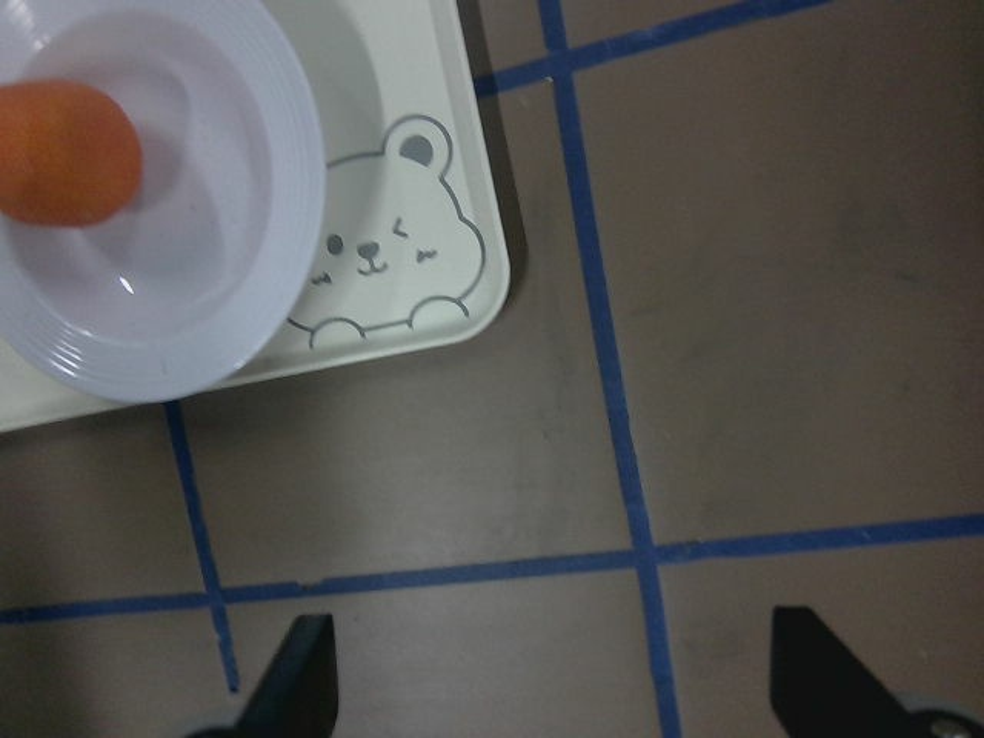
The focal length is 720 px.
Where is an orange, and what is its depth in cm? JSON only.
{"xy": [63, 156], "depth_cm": 32.3}
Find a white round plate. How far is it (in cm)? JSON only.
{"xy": [217, 277], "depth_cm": 37.2}
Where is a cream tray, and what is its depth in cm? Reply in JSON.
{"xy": [431, 183], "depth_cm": 35.3}
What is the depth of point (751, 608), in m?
0.36
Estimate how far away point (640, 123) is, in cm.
33.4
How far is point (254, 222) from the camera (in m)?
0.36
